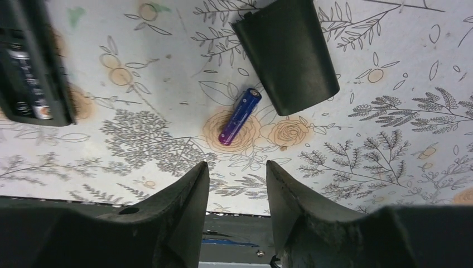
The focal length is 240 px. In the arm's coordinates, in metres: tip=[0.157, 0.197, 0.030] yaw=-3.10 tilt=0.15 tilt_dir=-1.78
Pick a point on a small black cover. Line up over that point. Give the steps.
Small black cover: at (278, 32)
Spot straight below the gripper: (236, 140)
Gap right in the picture ~ 0.022 m
Gap up in the picture ~ 0.071 m
Picture right, in the arm's axes = (cos(yaw), sin(yaw)) = (cos(-3.10), sin(-3.10)) = (-0.999, -0.042)
Picture up, in the arm's axes = (-sin(yaw), cos(yaw)) = (0.042, -0.999)
Move = gap right * picture right + gap up * picture up = 0.022 * (-0.999, -0.042) + 0.071 * (0.042, -0.999) = (-0.019, -0.072) m
New position = tip + move = (0.157, 0.197) + (-0.019, -0.072) = (0.138, 0.125) m
Distance to move = sqrt((-0.019)**2 + (-0.072)**2) = 0.074 m
Lined up already (within 0.02 m)? 0.074 >= 0.02, so no
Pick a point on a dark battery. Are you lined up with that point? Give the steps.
Dark battery: at (18, 55)
Spot straight below the gripper: (236, 140)
Gap right in the picture ~ -0.106 m
Gap up in the picture ~ 0.065 m
Picture right, in the arm's axes = (cos(yaw), sin(yaw)) = (cos(-3.10), sin(-3.10)) = (-0.999, -0.042)
Picture up, in the arm's axes = (-sin(yaw), cos(yaw)) = (0.042, -0.999)
Move = gap right * picture right + gap up * picture up = -0.106 * (-0.999, -0.042) + 0.065 * (0.042, -0.999) = (0.109, -0.060) m
New position = tip + move = (0.157, 0.197) + (0.109, -0.060) = (0.266, 0.137) m
Distance to move = sqrt(0.109**2 + (-0.060)**2) = 0.124 m
Lined up (within 0.02 m)? 0.124 >= 0.02, so no
